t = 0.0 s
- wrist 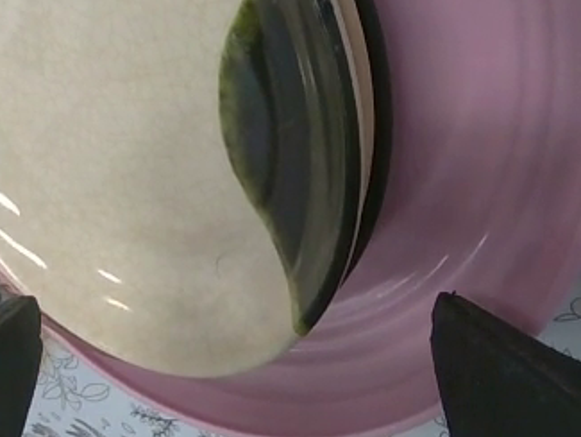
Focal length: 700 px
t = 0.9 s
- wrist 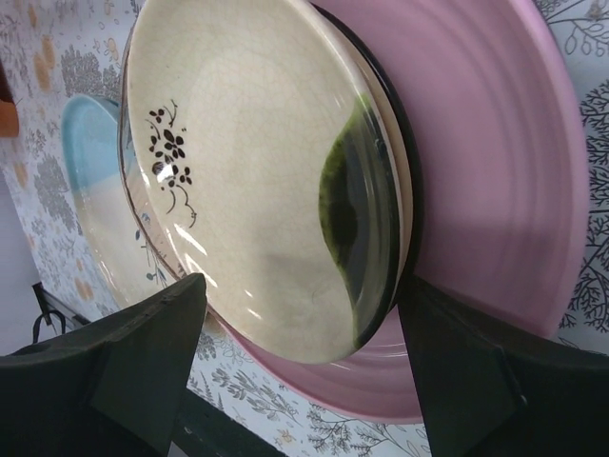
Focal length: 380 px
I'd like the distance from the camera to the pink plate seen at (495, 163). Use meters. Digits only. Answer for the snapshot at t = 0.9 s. 0.112
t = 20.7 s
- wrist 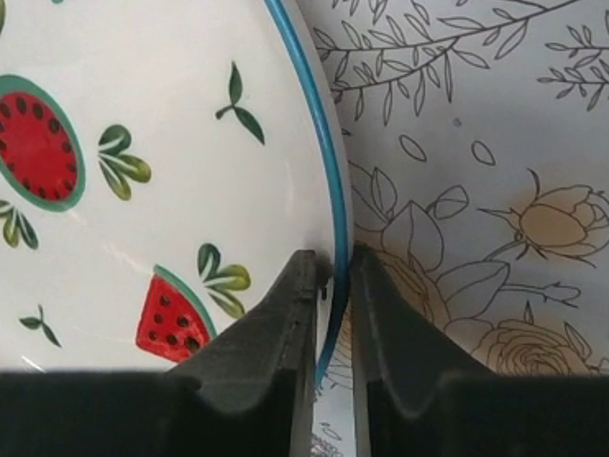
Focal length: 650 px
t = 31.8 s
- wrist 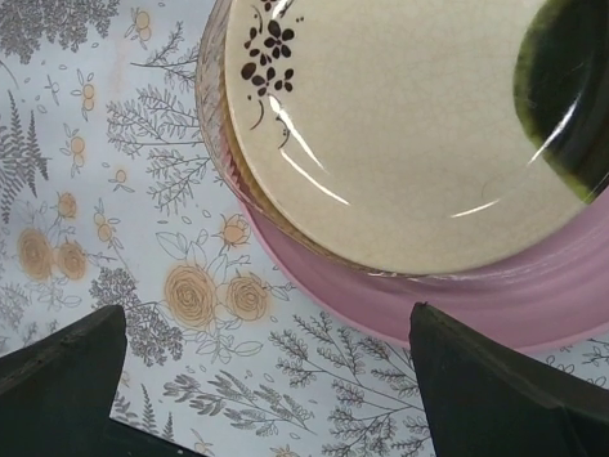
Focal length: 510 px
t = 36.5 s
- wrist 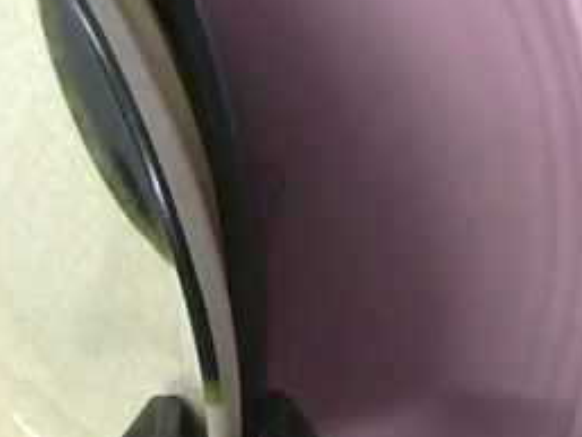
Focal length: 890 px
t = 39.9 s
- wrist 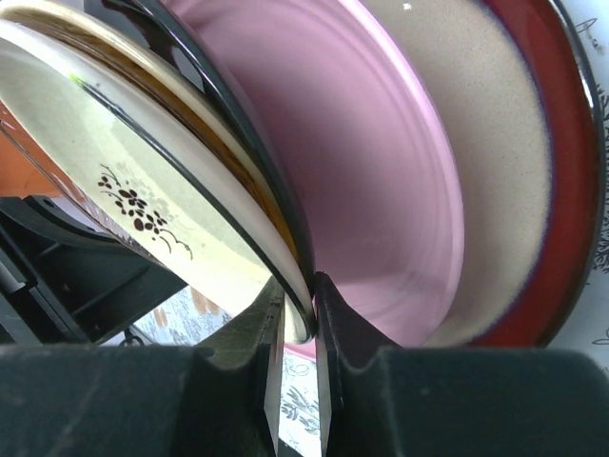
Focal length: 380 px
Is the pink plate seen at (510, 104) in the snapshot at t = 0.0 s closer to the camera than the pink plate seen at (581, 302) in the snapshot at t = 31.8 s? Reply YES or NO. YES
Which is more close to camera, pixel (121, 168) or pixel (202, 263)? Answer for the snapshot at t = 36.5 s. pixel (202, 263)
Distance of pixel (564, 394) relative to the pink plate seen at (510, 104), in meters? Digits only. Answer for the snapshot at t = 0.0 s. 0.073
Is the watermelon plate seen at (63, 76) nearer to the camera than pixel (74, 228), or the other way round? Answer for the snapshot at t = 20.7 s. watermelon plate seen at (63, 76)
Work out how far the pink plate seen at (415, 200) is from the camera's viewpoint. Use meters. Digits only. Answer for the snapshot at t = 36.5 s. 0.163
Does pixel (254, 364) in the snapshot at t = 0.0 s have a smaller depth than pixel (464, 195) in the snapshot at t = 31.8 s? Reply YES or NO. YES
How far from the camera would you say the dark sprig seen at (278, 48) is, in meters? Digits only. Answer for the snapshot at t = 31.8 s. 0.211
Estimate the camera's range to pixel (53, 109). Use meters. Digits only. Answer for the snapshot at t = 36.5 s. 0.159
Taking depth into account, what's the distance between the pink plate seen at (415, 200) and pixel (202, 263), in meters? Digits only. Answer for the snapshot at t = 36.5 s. 0.058
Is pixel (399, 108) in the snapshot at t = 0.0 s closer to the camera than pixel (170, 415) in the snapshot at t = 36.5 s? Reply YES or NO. NO
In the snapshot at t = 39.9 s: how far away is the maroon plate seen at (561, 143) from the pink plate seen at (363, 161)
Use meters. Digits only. 0.076
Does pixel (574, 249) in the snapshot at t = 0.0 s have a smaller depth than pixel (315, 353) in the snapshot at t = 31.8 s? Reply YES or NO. YES
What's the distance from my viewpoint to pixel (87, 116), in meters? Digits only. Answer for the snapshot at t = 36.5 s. 0.151
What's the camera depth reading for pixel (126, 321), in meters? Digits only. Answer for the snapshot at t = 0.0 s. 0.187
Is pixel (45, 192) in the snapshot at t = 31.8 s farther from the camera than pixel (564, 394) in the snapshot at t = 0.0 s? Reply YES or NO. YES
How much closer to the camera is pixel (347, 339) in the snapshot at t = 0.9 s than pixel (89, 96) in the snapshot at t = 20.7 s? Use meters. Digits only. 0.037
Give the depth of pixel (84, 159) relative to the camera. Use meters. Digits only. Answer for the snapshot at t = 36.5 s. 0.156
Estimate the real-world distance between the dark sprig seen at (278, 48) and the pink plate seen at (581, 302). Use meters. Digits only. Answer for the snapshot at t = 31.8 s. 0.155
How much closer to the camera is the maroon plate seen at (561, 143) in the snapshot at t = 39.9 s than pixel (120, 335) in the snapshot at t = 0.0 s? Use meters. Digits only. 0.079
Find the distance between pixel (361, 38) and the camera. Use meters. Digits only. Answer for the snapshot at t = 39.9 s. 0.146
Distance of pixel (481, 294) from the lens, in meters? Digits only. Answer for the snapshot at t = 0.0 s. 0.160
